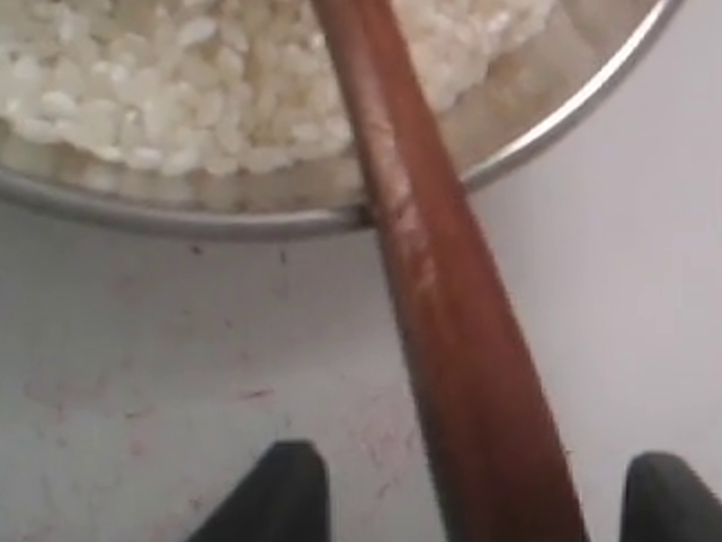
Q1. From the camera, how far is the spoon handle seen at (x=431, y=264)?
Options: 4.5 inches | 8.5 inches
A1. 4.5 inches

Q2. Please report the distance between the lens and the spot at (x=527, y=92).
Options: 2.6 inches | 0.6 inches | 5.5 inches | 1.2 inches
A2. 5.5 inches

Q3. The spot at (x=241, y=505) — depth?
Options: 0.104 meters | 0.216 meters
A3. 0.104 meters

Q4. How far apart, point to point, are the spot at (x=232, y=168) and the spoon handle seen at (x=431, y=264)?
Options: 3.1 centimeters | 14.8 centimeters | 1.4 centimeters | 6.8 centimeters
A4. 3.1 centimeters

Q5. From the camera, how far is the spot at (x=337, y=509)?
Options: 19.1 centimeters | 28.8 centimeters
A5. 19.1 centimeters

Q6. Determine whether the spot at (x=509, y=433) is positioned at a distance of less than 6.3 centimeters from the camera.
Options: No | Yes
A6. No

